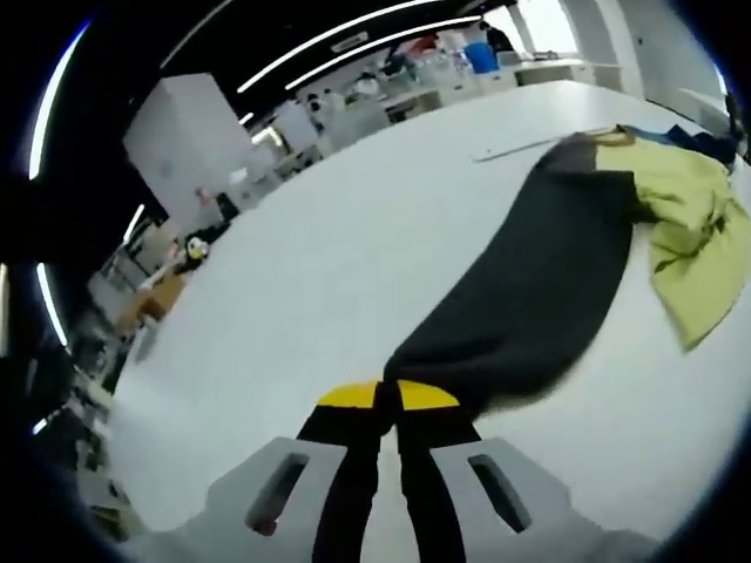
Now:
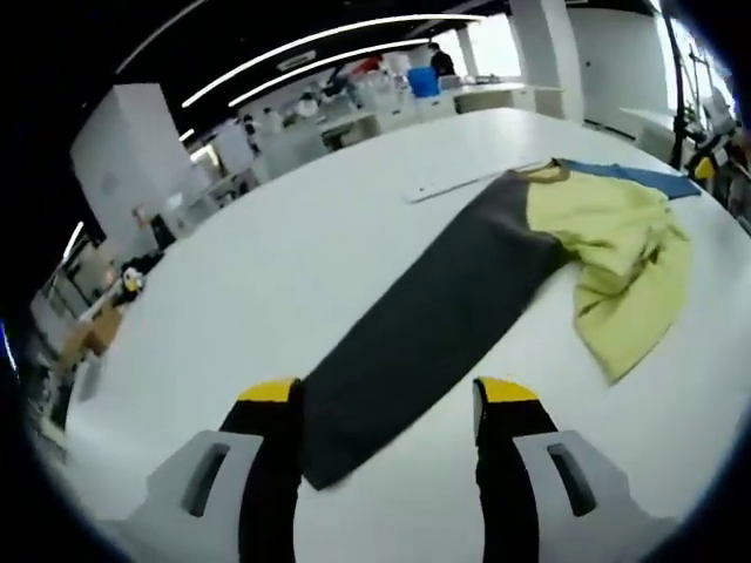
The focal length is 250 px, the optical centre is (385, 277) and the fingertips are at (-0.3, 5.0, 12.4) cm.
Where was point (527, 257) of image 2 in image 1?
[601, 213]
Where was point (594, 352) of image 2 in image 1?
[670, 311]
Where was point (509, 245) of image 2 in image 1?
[584, 202]
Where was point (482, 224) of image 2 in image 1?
[555, 180]
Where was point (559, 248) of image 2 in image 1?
[631, 204]
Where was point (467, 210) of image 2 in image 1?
[541, 167]
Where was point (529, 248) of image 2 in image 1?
[602, 204]
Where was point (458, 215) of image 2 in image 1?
[533, 171]
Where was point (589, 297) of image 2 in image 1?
[663, 254]
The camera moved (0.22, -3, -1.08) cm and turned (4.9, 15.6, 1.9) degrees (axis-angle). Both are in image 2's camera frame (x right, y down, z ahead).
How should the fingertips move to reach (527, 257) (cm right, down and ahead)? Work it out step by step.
Match in image 1: (601, 213)
Lens distortion: too large to triangulate
Depth ≈ 21.6 cm
Right of the camera ≈ 13.9 cm
Down from the camera ≈ -2.0 cm
From the fingertips = (right, down, depth) - fingertips = (13.9, -2.0, 21.6) - (-0.3, 5.0, 12.4) = (14.2, -7.0, 9.2) cm
Between the fingers? no
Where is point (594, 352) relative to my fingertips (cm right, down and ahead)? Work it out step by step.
Match in image 1: (670, 311)
Lens distortion: too large to triangulate
Depth ≈ 13.7 cm
Right of the camera ≈ 16.3 cm
Down from the camera ≈ 5.9 cm
From the fingertips = (right, down, depth) - fingertips = (16.3, 5.9, 13.7) - (-0.3, 5.0, 12.4) = (16.6, 0.9, 1.3) cm
Between the fingers? no
